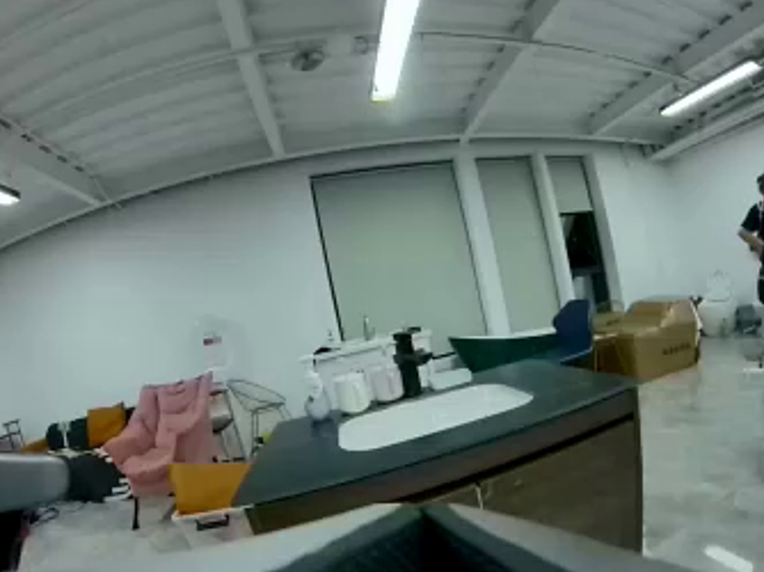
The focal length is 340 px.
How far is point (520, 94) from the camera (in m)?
3.02
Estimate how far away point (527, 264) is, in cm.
391.7
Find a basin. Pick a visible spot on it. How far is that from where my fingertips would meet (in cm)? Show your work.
Where the fingertips would meet: pixel (405, 496), depth ~ 10.7 cm
Basin: pixel (401, 424), depth ~ 74.1 cm
Forward = object depth - fingertip depth = 74.1 - 10.7 = 63.4 cm
Right of the fingertips ~ -4.9 cm
Down from the fingertips ~ 14.4 cm
Total distance = sqrt(forward**2 + right**2 + down**2) = sqrt(63.4**2 + (-4.9)**2 + 14.4**2) = 65.2 cm
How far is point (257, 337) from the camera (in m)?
3.10
